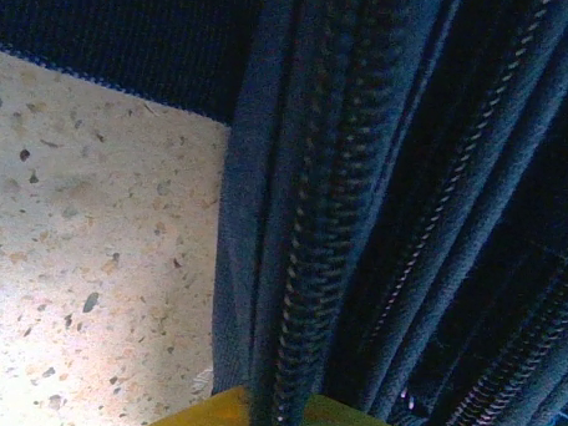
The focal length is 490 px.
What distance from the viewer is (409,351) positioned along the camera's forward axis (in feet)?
0.317

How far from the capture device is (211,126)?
0.127 meters

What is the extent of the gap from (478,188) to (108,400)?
0.370 feet

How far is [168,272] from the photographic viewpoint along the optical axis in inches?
5.27

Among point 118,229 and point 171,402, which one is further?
point 171,402

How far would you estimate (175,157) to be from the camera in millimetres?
121

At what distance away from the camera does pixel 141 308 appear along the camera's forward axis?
5.14 inches

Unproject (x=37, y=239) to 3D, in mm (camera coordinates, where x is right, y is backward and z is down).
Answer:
(-53, -101, 6)

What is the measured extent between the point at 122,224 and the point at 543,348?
0.318 ft

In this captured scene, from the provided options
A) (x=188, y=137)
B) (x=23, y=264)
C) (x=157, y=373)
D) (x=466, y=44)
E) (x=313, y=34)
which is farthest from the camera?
(x=157, y=373)

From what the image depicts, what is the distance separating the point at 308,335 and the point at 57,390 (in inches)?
3.44

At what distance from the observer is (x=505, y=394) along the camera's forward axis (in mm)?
104

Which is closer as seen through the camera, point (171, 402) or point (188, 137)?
point (188, 137)

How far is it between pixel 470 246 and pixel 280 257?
0.141 feet

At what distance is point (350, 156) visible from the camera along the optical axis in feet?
0.182

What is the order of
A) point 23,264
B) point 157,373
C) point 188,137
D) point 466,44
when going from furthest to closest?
point 157,373
point 188,137
point 23,264
point 466,44

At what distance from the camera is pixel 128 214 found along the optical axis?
0.383 ft

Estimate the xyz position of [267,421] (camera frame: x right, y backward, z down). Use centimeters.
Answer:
(-0.2, -6.7, 2.9)

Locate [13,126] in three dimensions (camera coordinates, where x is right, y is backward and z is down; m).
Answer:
(-0.051, -0.089, -0.016)

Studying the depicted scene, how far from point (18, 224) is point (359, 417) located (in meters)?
0.076

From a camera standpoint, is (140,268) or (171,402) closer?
(140,268)

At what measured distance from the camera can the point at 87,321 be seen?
0.389 feet

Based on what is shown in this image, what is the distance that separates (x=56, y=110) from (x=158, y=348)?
0.253 feet
